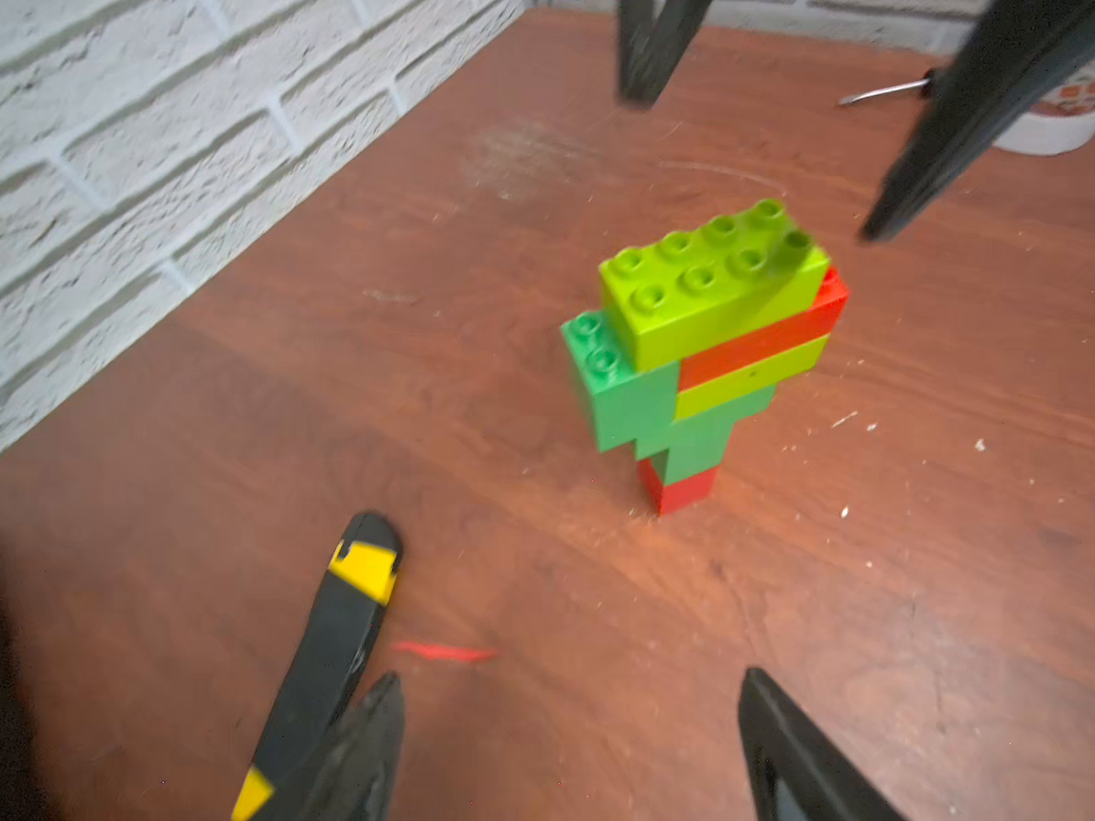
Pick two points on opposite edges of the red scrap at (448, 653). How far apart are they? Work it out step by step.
Actual size: about 5.5 cm
Opposite edges: (392, 647), (490, 658)
Size in the image = sqrt((490 - 392)^2 + (658 - 647)^2) = 99 px
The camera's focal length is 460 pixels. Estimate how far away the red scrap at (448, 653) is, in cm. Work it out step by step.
Distance from the camera = focal length * actual size / size in the image = 460 * 5.5 / 99 = 25.6 cm
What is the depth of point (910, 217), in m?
0.086
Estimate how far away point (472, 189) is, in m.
0.440
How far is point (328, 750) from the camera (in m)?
0.072
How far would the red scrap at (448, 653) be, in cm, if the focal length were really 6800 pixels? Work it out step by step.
Distance from the camera = focal length * actual size / size in the image = 6800 * 5.5 / 99 = 377.8 cm
